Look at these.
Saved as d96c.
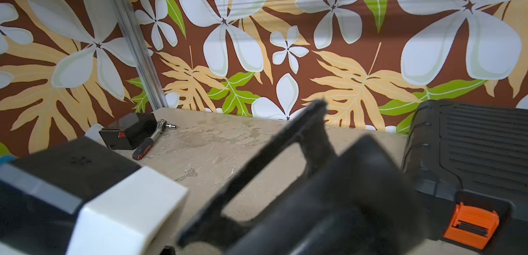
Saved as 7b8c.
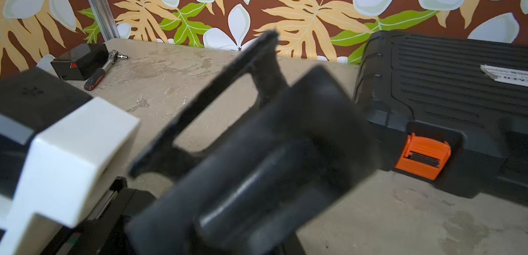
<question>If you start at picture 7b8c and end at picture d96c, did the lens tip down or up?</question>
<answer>up</answer>
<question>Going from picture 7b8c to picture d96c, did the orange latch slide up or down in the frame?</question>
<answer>down</answer>
